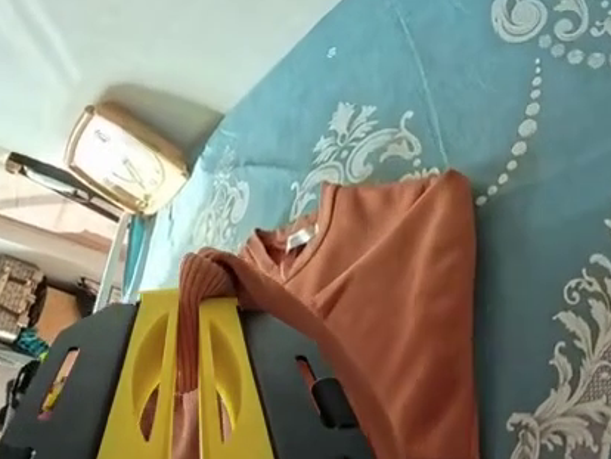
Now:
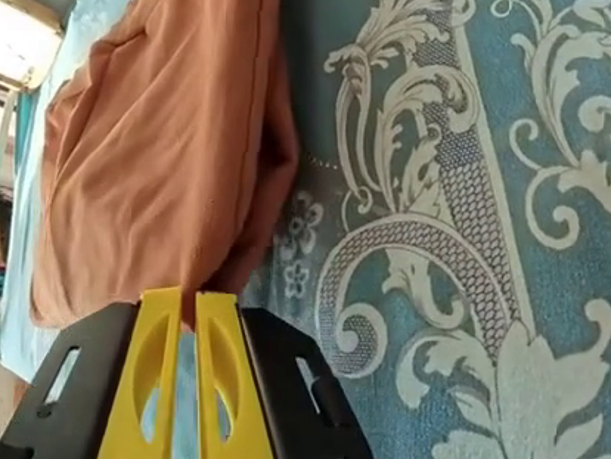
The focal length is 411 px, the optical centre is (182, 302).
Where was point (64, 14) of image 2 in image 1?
[190, 155]
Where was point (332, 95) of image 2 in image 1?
[508, 448]
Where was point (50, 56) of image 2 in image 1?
[172, 191]
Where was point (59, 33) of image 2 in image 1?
[185, 173]
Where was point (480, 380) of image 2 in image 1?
out of view
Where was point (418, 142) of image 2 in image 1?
out of view
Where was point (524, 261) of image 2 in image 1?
out of view
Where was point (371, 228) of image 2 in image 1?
out of view
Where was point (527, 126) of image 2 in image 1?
out of view
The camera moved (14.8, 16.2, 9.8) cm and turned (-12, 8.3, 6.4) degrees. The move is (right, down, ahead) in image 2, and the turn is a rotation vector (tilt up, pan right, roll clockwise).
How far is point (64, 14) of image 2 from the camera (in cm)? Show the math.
In image 1: (190, 155)
Lens distortion: too large to triangulate
Depth ≈ 115.0 cm
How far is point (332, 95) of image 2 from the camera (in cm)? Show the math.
In image 1: (508, 448)
Lens distortion: too large to triangulate
Depth ≈ 22.8 cm
